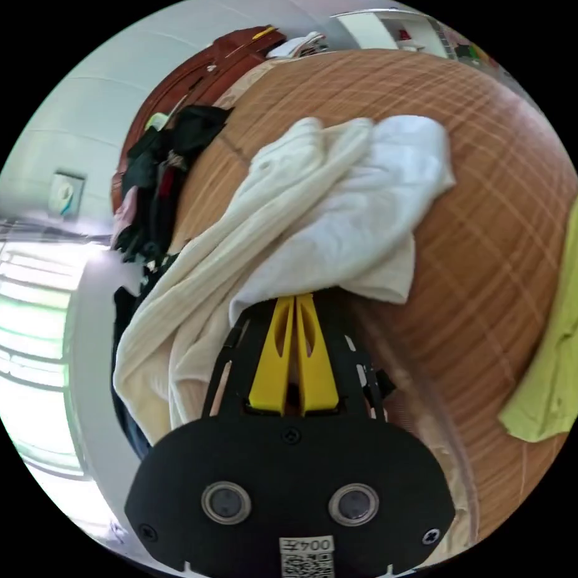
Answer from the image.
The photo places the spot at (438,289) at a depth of 14 centimeters.
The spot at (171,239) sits 70 centimeters from the camera.
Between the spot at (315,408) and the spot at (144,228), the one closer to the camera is the spot at (315,408).
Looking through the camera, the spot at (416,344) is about 15 centimeters away.
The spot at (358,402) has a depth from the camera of 6 centimeters.
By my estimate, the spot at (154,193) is 73 centimeters from the camera.
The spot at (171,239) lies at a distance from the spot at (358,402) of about 90 centimeters.
